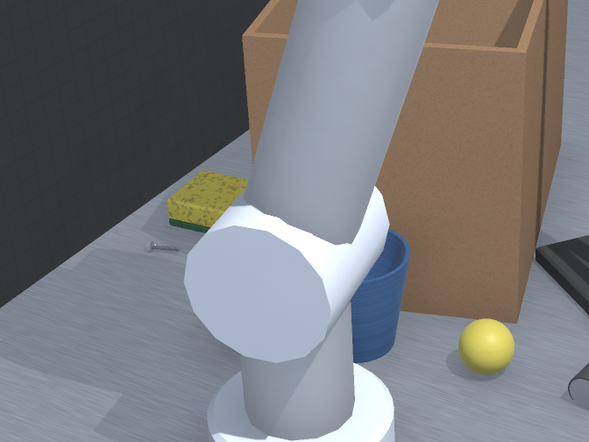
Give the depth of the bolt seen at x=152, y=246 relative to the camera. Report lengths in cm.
approx. 112.5 cm

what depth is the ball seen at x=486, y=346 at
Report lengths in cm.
approx. 93.2 cm

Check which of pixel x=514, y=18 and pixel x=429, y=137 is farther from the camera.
pixel x=514, y=18

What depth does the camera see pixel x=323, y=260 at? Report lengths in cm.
approx. 76.6 cm

